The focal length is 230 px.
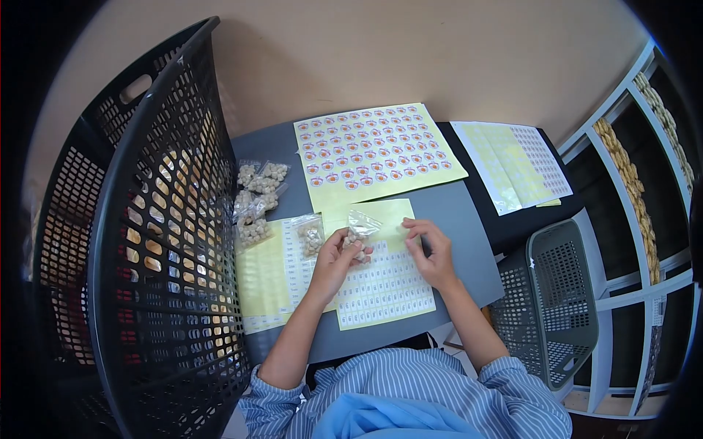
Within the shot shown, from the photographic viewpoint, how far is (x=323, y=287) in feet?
0.956

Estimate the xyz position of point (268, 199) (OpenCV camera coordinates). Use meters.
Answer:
(-0.169, -0.055, 0.373)

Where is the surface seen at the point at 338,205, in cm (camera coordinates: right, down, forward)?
(-4.4, -4.4, 39.2)

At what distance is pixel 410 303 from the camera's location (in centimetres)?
35.8

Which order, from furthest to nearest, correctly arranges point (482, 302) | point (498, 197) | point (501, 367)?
1. point (498, 197)
2. point (482, 302)
3. point (501, 367)

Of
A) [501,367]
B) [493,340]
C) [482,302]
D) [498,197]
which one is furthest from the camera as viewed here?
[498,197]

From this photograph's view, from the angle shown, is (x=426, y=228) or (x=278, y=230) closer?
(x=426, y=228)

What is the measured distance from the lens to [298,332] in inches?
11.07

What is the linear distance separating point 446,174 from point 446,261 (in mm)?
205

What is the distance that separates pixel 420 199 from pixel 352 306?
23.2 centimetres

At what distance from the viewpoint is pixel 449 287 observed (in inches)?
13.03

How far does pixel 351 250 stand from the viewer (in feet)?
1.011

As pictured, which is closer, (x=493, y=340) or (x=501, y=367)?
(x=501, y=367)

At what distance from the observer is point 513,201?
1.717 feet

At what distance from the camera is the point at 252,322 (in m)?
0.324

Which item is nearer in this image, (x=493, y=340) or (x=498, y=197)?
(x=493, y=340)

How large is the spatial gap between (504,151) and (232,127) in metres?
0.767

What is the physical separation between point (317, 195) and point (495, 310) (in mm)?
791

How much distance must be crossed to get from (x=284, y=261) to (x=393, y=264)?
18.3cm

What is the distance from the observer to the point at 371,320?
0.345 metres

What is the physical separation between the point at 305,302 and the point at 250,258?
0.147m

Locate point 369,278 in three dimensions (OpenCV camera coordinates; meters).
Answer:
(0.009, 0.079, 0.368)

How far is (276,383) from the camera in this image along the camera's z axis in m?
0.250
